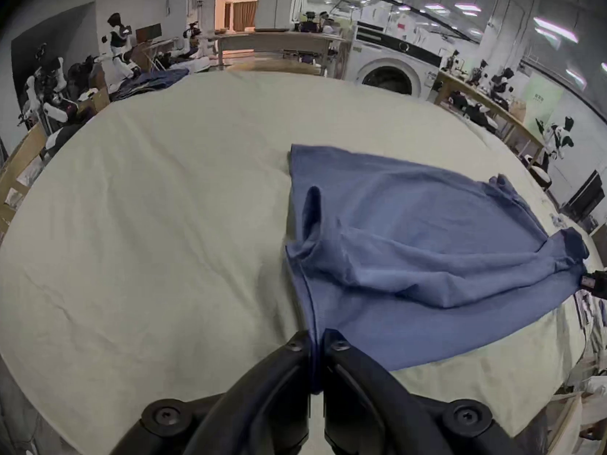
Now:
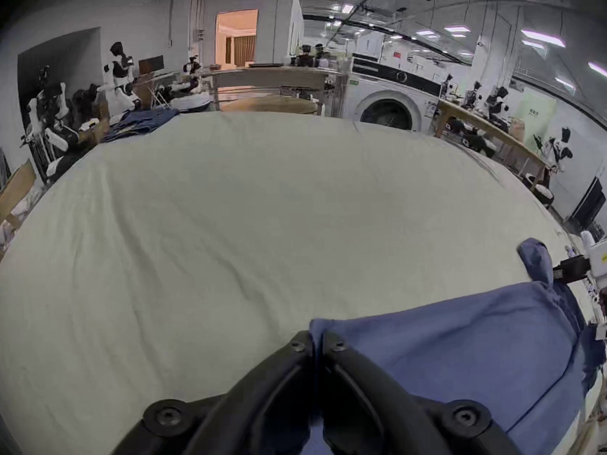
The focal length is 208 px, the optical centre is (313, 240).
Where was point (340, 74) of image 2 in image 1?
[344, 41]
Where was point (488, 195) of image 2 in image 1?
[473, 153]
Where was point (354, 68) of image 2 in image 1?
[358, 36]
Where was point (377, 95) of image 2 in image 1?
[378, 62]
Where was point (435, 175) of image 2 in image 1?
[423, 129]
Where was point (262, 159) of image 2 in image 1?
[275, 106]
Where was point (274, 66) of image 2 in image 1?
[278, 31]
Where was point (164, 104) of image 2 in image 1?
[163, 70]
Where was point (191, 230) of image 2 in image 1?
[222, 149]
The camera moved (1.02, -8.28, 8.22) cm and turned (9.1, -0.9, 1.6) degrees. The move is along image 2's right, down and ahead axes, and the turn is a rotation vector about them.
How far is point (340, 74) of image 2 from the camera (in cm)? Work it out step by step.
Same point in image 1: (344, 41)
Lens distortion: too large to triangulate
Depth ~ 97.0 cm
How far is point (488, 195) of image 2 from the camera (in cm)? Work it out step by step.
Same point in image 1: (473, 153)
Lens distortion: too large to triangulate
Depth ~ 44.8 cm
